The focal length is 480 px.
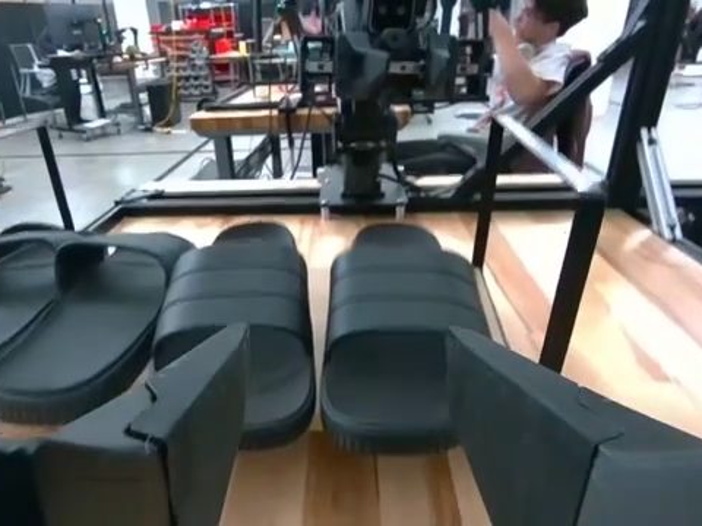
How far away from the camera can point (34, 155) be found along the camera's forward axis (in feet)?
15.664

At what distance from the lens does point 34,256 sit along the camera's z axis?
0.365 metres

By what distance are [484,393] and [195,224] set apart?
65.7 centimetres

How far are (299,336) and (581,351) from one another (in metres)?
0.256

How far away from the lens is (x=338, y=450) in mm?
307

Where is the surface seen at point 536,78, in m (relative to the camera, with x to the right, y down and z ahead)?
(0.190, -0.192, 0.508)

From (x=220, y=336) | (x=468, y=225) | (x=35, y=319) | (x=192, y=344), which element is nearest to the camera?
(x=220, y=336)

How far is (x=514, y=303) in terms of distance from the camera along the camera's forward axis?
0.476 m

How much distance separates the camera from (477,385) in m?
0.090

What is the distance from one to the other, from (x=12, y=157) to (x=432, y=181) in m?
5.515

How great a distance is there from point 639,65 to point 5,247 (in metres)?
0.730

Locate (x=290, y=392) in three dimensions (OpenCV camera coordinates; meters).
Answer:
(-0.033, 0.070, 0.255)

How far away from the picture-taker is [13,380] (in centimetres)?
25.0

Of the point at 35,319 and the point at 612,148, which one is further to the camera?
the point at 612,148

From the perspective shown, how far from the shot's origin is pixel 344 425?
0.766 feet

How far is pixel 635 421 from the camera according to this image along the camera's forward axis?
6.7 centimetres

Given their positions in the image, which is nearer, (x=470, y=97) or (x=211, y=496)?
(x=211, y=496)
